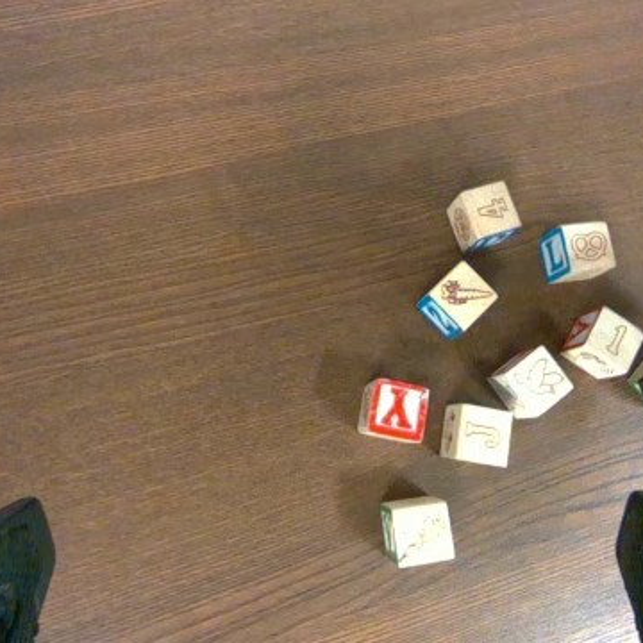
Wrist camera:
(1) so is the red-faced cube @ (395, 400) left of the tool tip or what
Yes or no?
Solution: no
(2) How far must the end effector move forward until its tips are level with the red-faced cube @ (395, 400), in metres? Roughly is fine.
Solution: About 0.19 metres.
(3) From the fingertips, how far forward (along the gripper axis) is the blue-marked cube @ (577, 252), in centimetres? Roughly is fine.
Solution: Approx. 26 centimetres.
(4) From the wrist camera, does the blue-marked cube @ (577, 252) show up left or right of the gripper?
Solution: Right, as far as I can tell.
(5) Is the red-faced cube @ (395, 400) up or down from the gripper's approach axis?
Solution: In the gripper's frame, pointing straight at the red-faced cube @ (395, 400) requires the gripper to move down.
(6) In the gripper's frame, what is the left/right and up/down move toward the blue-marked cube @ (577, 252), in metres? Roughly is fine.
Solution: The gripper should go 0.14 metres right and 0.04 metres down.
